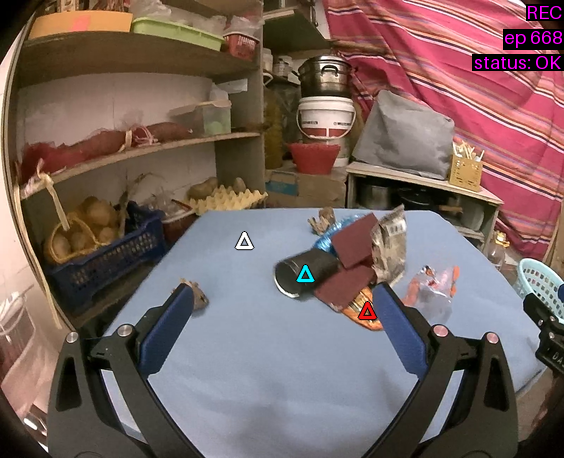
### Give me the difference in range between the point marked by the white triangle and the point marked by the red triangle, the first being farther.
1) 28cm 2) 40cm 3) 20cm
3)

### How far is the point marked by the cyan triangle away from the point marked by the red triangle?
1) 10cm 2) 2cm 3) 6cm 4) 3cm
1)

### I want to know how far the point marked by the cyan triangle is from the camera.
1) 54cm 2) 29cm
2)

